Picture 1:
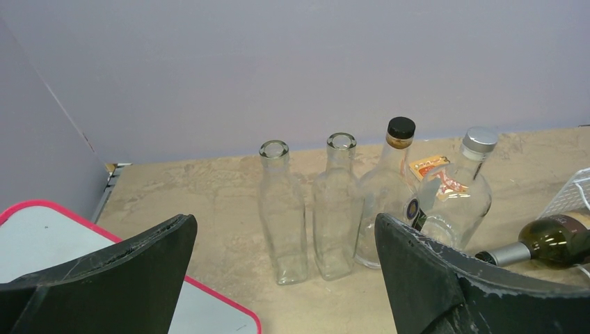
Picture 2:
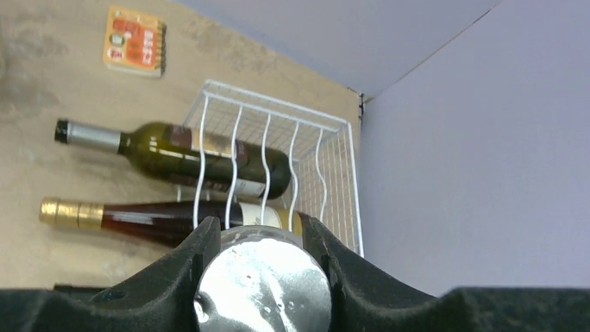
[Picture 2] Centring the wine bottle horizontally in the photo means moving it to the right.
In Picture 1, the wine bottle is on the right.
